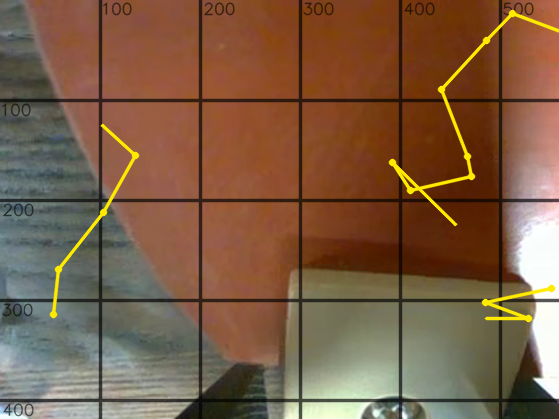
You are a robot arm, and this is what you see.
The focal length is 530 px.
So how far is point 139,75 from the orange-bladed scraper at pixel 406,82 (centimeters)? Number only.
3.6
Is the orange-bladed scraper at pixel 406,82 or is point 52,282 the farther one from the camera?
point 52,282
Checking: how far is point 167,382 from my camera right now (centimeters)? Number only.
10.2
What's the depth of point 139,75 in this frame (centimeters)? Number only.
7.5
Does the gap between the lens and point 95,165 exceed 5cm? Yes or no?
yes
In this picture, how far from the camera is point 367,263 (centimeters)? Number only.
8.3
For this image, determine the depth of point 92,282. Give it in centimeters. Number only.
9.4
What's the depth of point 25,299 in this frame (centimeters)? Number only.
9.6
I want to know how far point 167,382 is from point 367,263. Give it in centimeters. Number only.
4.5
